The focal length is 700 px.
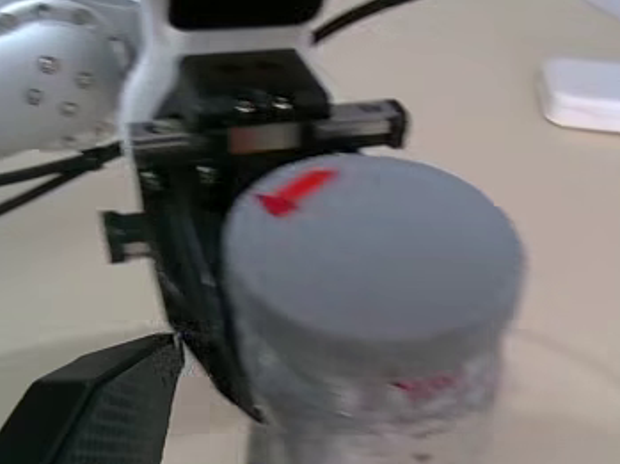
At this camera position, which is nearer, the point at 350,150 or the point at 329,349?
the point at 329,349

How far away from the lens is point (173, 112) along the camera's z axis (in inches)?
7.35

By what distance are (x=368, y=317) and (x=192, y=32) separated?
12.6 centimetres

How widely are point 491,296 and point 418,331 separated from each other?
0.046 feet

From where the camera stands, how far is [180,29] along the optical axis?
197 millimetres

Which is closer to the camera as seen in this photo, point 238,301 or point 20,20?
point 238,301

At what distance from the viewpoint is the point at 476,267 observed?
106 millimetres

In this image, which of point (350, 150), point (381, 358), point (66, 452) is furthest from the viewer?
point (350, 150)

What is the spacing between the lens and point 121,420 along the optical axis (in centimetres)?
8.1

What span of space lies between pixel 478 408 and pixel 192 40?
5.25 inches

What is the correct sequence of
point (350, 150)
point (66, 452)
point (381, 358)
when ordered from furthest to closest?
point (350, 150) > point (381, 358) > point (66, 452)

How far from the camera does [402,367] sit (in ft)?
0.32

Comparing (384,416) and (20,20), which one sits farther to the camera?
(20,20)

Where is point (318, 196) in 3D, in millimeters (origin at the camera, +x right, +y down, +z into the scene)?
(2, -6, 119)

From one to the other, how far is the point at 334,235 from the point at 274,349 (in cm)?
2.0

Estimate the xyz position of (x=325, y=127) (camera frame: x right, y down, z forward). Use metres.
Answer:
(0.004, -0.027, 0.188)

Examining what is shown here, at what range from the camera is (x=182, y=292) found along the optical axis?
6.35 inches

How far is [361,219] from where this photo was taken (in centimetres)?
11.5

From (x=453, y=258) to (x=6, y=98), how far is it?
183mm

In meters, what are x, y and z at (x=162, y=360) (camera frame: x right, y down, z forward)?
(-0.020, 0.017, 0.097)

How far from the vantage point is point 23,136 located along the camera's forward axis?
0.817 ft

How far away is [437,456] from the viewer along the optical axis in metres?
0.12

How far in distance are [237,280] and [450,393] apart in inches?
1.42
